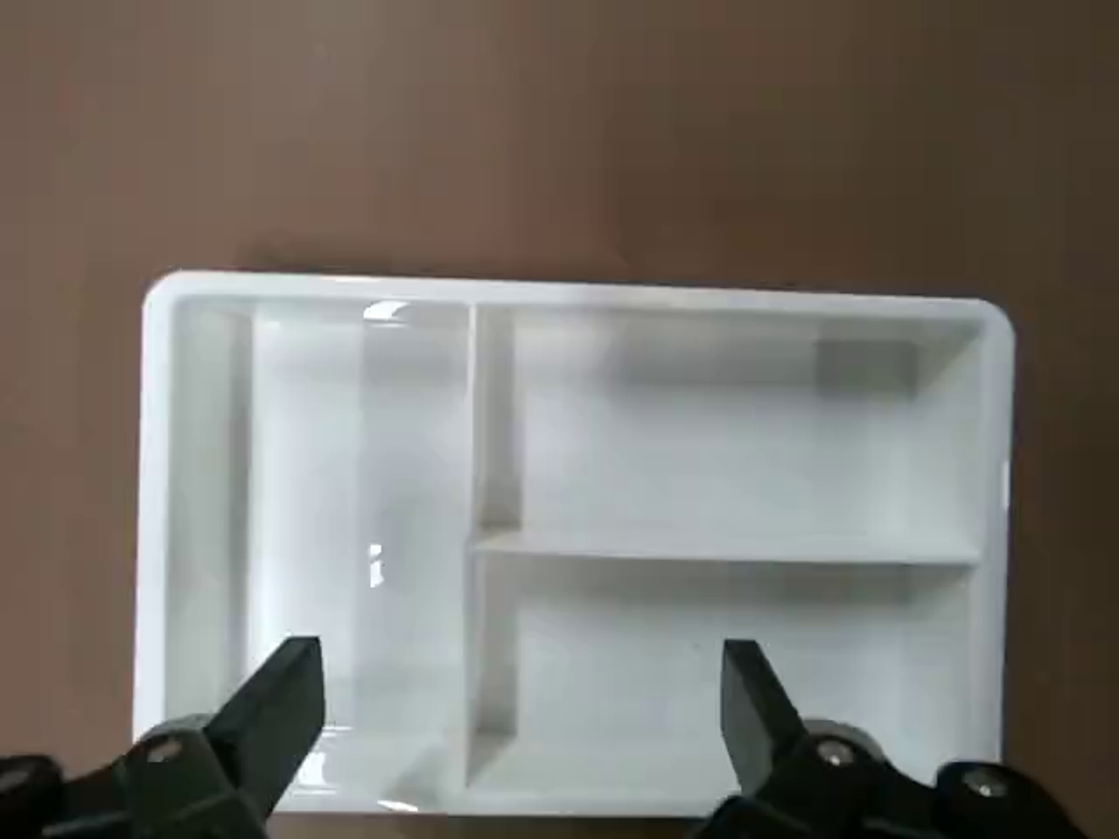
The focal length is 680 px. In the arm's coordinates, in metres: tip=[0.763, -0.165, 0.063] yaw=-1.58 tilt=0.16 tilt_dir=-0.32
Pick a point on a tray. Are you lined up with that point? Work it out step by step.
Tray: at (735, 560)
Spot straight below the gripper: (530, 594)
Gap right in the image ~ 0.064 m
Gap up in the image ~ 0.012 m
Image right, in the arm's axes = (cos(yaw), sin(yaw)) = (cos(-1.58), sin(-1.58)) = (-0.009, -1.000)
Image up, in the arm's axes = (-sin(yaw), cos(yaw)) = (1.000, -0.009)
Move = gap right * image right + gap up * image up = 0.064 * (-0.009, -1.000) + 0.012 * (1.000, -0.009) = (0.011, -0.064) m
Goal = tip + move = (0.763, -0.165) + (0.011, -0.064) = (0.774, -0.229) m
Distance to move = sqrt(0.011**2 + (-0.064)**2) = 0.065 m
Lined up (within 0.02 m)? 0.065 >= 0.02, so no
